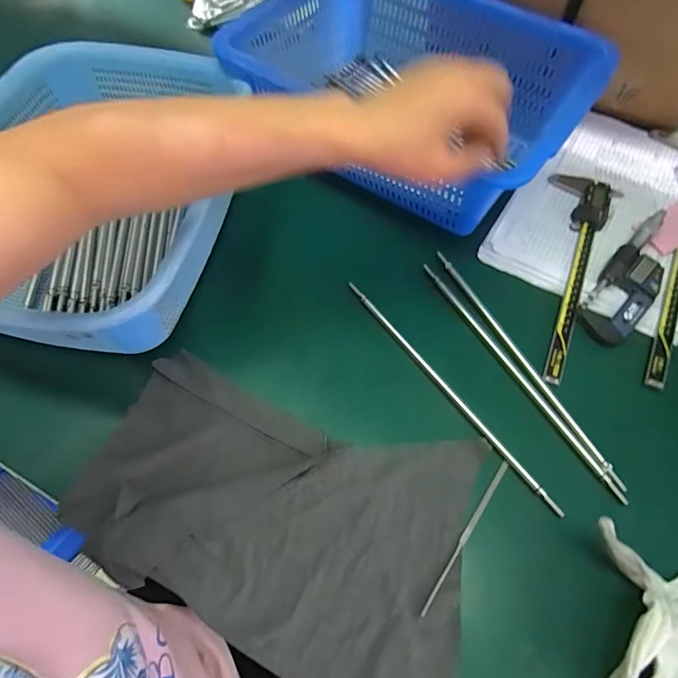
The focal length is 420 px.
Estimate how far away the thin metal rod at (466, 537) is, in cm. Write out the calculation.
Endpoints: (506, 460), (421, 616)
Real span ≈ 13.9 cm
Apparent span = sqrt((506 - 421)^2 + (616 - 460)^2) = 178 px
Depth = focal length * real span / apparent span = 420 * 13.9 / 178 = 32.8 cm
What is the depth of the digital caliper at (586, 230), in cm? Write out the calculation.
Endpoints: (566, 175), (557, 385)
Real span ≈ 22.0 cm
Apparent span = sqrt((566 - 557)^2 + (385 - 175)^2) = 210 px
Depth = focal length * real span / apparent span = 420 * 22.0 / 210 = 44.0 cm
